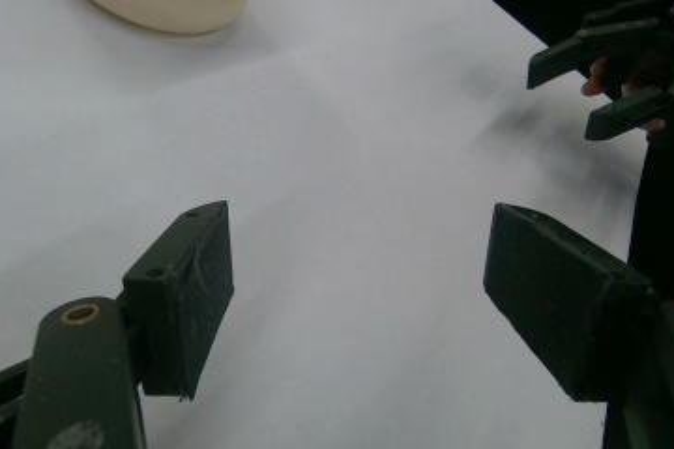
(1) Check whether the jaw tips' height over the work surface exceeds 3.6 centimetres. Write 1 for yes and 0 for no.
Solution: 1
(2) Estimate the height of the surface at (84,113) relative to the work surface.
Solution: 0.0 centimetres
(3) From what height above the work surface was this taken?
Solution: 15.0 centimetres
